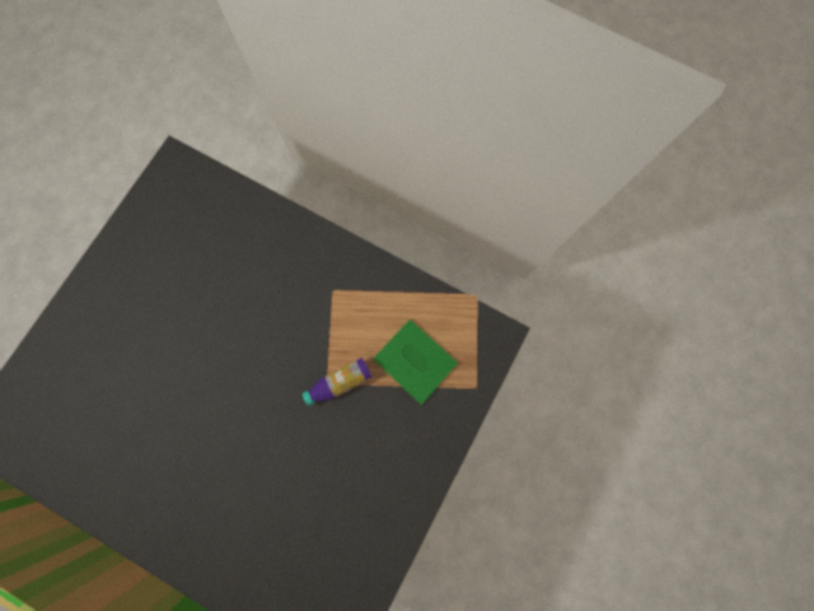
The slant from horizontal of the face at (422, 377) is 1°.
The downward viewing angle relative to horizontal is 79°.
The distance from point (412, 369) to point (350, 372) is 14.1 cm.
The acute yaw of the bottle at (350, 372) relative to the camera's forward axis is 60°.
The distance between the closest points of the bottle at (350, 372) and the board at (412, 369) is 1.8 cm.
